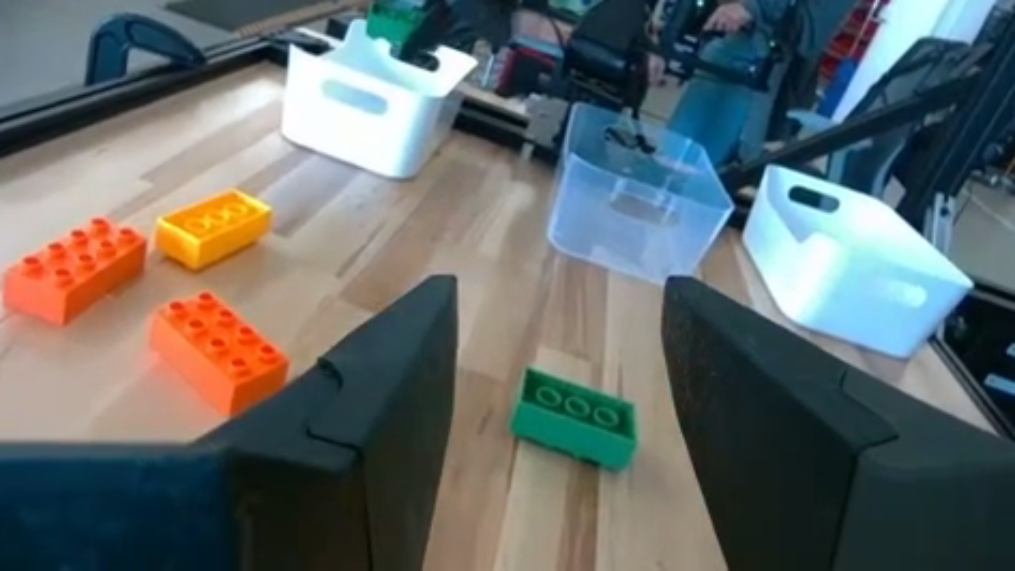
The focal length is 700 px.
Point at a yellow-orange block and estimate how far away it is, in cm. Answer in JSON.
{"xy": [215, 226], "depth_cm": 41.2}
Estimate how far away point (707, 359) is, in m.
0.090
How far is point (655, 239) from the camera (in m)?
0.557
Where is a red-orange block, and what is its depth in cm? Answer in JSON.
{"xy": [211, 346], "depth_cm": 31.8}
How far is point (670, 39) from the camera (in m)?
0.693
